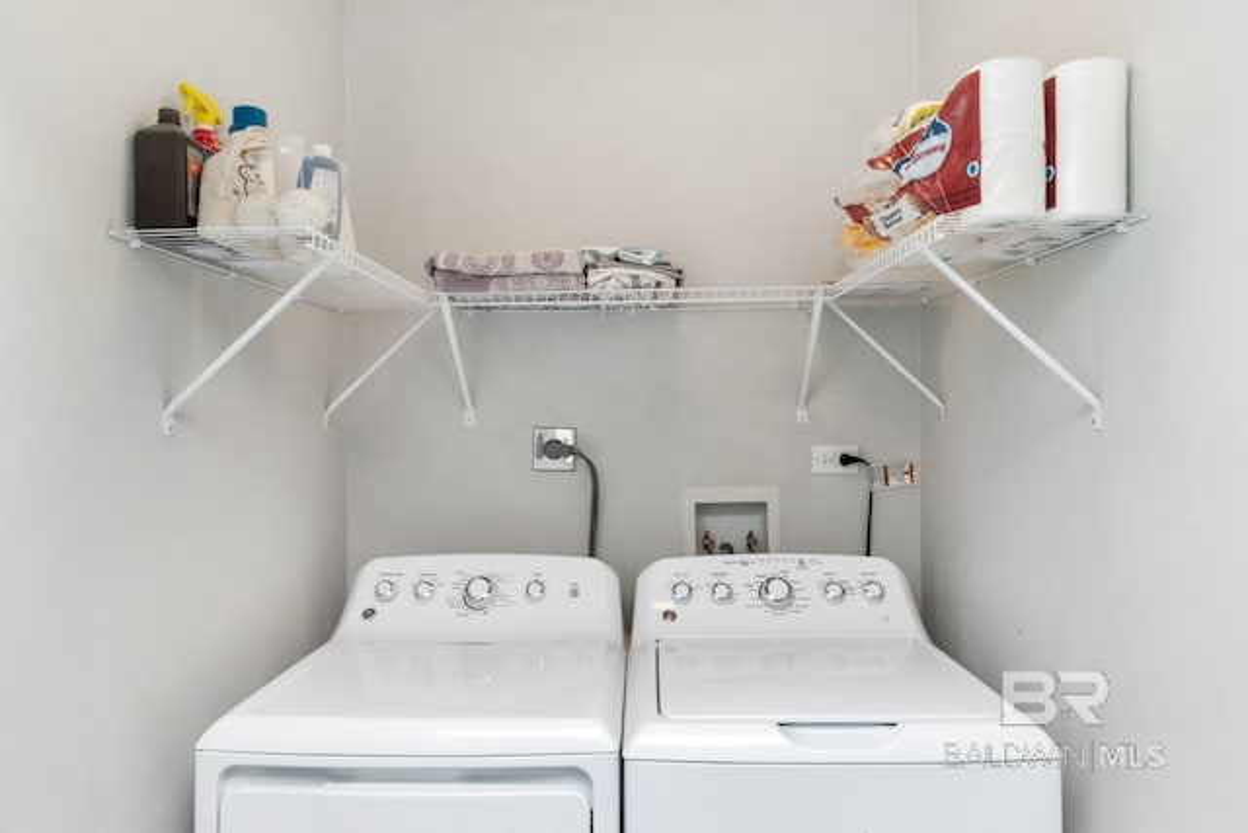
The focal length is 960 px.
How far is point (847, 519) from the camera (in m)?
2.512
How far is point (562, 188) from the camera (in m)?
2.518
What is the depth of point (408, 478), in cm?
254.5
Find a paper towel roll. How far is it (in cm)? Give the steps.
Position in the image: (985, 147)
Endpoints: (964, 223), (1020, 59)
Size in pixels = √((1020 - 964)² + (223 - 59)²) = 173 px
Physical size ≈ 28.0 cm
Depth = focal length × physical size / size in pixels = 960 × 28.0 / 173 = 155.4 cm
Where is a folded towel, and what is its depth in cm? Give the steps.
Position in the image: (507, 264)
Endpoints: (426, 264), (584, 262)
Size in pixels = √((584 - 426)² + (264 - 262)²) = 158 px
Physical size ≈ 36.3 cm
Depth = focal length × physical size / size in pixels = 960 × 36.3 / 158 = 220.6 cm
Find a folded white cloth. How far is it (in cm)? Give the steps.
Position in the image: (626, 277)
Endpoints: (585, 277), (675, 279)
Size in pixels = √((675 - 585)² + (279 - 277)²) = 90 px
Physical size ≈ 20.6 cm
Depth = focal length × physical size / size in pixels = 960 × 20.6 / 90 = 219.7 cm
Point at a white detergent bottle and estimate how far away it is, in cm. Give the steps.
Position in the image: (238, 168)
Endpoints: (209, 235), (264, 112)
Size in pixels = √((264 - 209)² + (235 - 112)²) = 135 px
Physical size ≈ 23.3 cm
Depth = focal length × physical size / size in pixels = 960 × 23.3 / 135 = 165.7 cm
